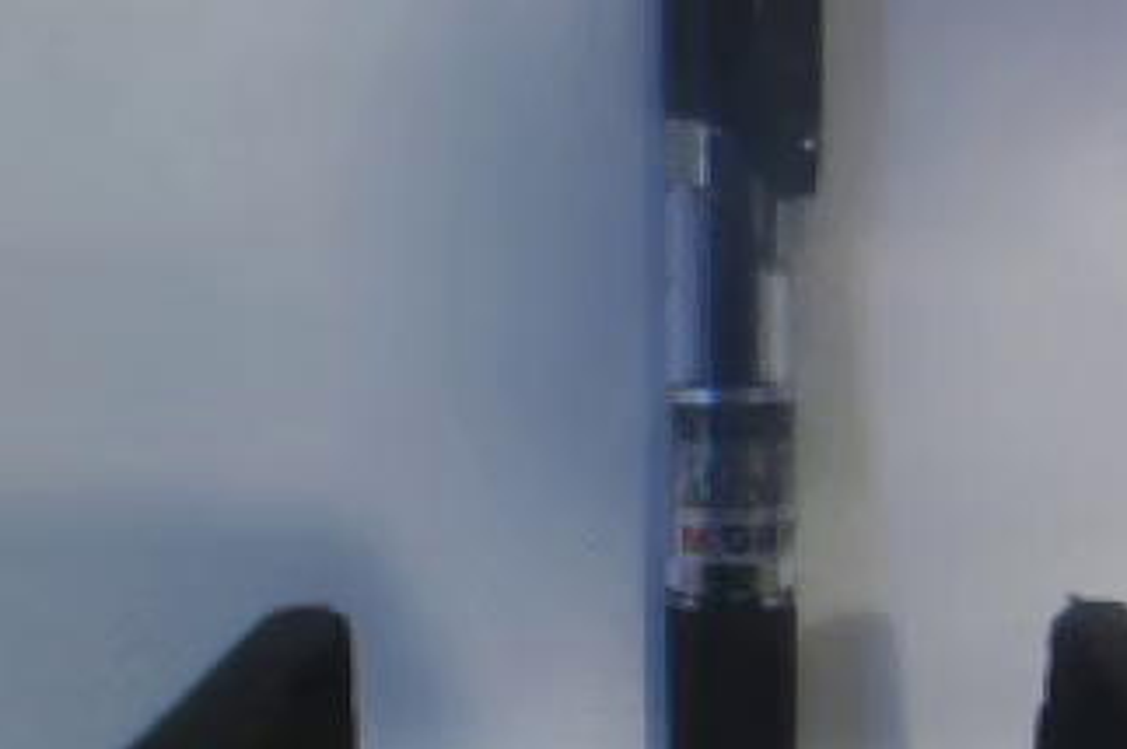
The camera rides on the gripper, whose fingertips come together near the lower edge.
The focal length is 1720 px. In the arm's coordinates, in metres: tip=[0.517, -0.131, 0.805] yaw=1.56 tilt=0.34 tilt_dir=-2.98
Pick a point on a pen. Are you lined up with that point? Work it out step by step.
Pen: at (736, 442)
Where the gripper would land: (710, 653)
Error right in the picture: about 0.002 m
Error up in the picture: about 0.017 m
Picture right, in the arm's axes = (cos(yaw), sin(yaw)) = (cos(1.56), sin(1.56)) = (0.011, 1.000)
Picture up, in the arm's axes = (-sin(yaw), cos(yaw)) = (-1.000, 0.011)
Move = error right * picture right + error up * picture up = 0.002 * (0.011, 1.000) + 0.017 * (-1.000, 0.011) = (-0.017, 0.002) m
New position = tip + move = (0.517, -0.131) + (-0.017, 0.002) = (0.500, -0.129) m
Distance to move = sqrt((-0.017)^2 + 0.002^2) = 0.017 m
Lined up (within 0.02 m)? 0.017 < 0.02, so yes
